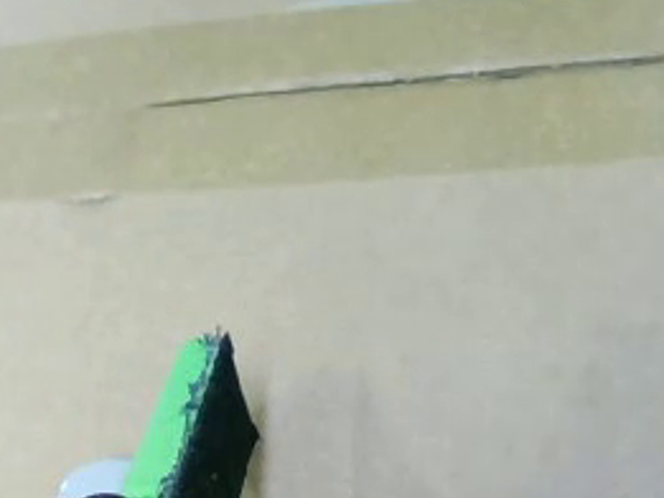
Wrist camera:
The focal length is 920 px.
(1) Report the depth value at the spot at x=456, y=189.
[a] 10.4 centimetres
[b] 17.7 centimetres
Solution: [b] 17.7 centimetres
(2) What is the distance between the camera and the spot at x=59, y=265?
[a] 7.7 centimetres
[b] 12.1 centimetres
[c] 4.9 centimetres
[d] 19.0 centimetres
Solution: [d] 19.0 centimetres
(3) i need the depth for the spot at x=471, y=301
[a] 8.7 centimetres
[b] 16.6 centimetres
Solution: [b] 16.6 centimetres
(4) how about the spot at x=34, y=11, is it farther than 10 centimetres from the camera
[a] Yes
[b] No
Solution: [a] Yes
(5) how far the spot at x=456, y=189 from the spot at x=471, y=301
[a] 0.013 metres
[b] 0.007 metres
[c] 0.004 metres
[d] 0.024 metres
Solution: [d] 0.024 metres
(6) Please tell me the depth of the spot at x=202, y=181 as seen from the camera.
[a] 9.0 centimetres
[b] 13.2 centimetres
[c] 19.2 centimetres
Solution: [c] 19.2 centimetres
